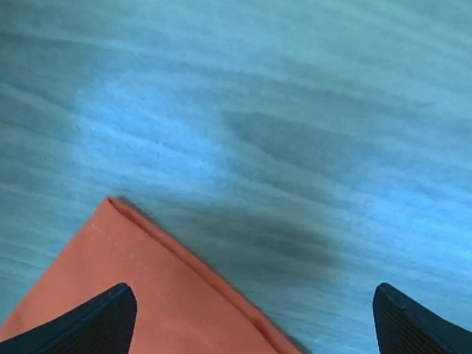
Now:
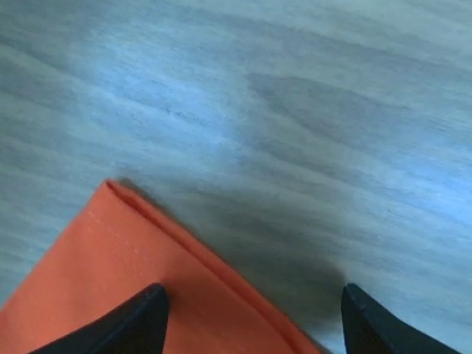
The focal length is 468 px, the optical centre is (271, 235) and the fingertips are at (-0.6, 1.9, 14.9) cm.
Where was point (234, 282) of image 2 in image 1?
[213, 280]
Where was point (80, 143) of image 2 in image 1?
[85, 169]
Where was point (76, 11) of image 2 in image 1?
[83, 64]
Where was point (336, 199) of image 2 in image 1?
[297, 211]
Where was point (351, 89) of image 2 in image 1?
[303, 122]
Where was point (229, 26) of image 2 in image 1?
[205, 75]
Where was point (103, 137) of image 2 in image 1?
[103, 164]
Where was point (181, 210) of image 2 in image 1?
[169, 221]
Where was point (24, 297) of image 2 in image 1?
[34, 299]
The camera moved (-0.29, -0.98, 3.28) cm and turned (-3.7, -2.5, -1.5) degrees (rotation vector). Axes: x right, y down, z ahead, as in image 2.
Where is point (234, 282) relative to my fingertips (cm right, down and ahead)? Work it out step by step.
Match in image 1: (213, 280)
Lens distortion: small
Without the rotation = (213, 280) rotated by (3.7, 2.5, 1.5) degrees = (233, 248)
Parallax in y = 248 - 282 = -34 px
Pixels from centre = 248 - 235 = 13 px
Depth = (focal length · move down - pixels from centre · move ahead) / parallax = (468 · (-0.98) - 13 · 3.28) / (-34) = (-458.64 - 42.64) / (-34) = -501.28 / (-34) = 14.7 cm
Right of the camera = (x - centre x) · depth / focal length = (234 - 271) · 14.7 / 468 = -1.2 cm
Down from the camera = (y - centre y) · depth / focal length = (282 - 235) · 14.7 / 468 = 1.5 cm
Offset = (right, down, depth) - fingertips = (-1.2, 1.5, 14.7) - (-0.6, 1.9, 14.9) = (-0.6, -0.4, -0.2) cm
Would closing now pinch that exact spot? yes
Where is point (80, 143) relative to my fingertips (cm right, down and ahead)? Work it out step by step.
Match in image 1: (85, 169)
Lens distortion: small
Without the rotation = (85, 169) rotated by (3.7, 2.5, 1.5) degrees = (108, 135)
Parallax in x = 108 - 80 = 28 px
Pixels from centre = 108 - 271 = -163 px
Depth = (focal length · move right - pixels from centre · move ahead) / parallax = (468 · (-0.29) - (-163) · 3.28) / 28 = (-135.72 - (-534.64)) / 28 = 398.92 / 28 = 14.2 cm
Right of the camera = (x - centre x) · depth / focal length = (80 - 271) · 14.2 / 468 = -5.8 cm
Down from the camera = (y - centre y) · depth / focal length = (143 - 235) · 14.2 / 468 = -2.8 cm
Offset = (right, down, depth) - fingertips = (-5.8, -2.8, 14.2) - (-0.6, 1.9, 14.9) = (-5.2, -4.7, -0.7) cm
Would closing now pinch that exact spot? no
